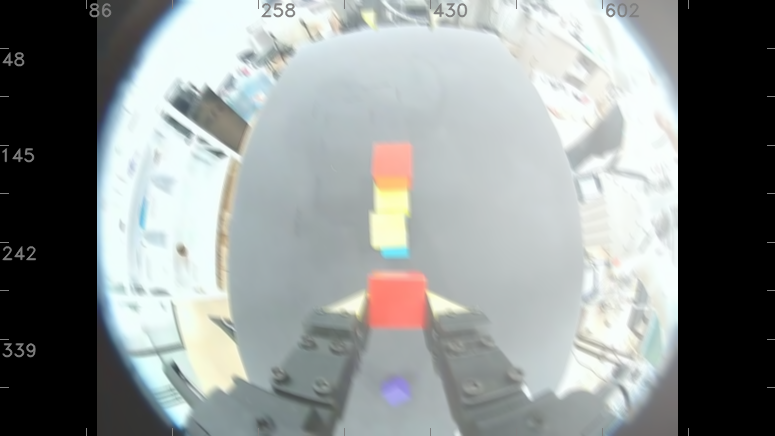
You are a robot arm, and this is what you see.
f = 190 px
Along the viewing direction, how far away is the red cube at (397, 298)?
around 4.0 inches

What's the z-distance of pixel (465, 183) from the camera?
around 10.2 inches

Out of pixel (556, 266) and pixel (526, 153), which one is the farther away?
pixel (526, 153)

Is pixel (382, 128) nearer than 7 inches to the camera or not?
no

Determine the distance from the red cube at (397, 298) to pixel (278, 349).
around 11.8 inches

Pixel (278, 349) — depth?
around 9.0 inches

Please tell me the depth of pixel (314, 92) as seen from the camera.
around 12.5 inches

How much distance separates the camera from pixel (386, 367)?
around 8.6 inches

